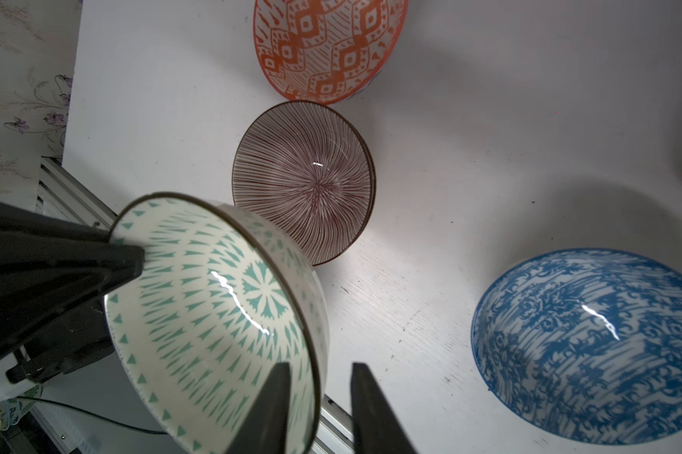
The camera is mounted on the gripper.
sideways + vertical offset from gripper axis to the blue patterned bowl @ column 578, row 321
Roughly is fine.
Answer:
19 cm right / 5 cm down
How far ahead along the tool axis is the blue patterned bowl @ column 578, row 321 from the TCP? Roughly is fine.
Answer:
Approximately 8 cm
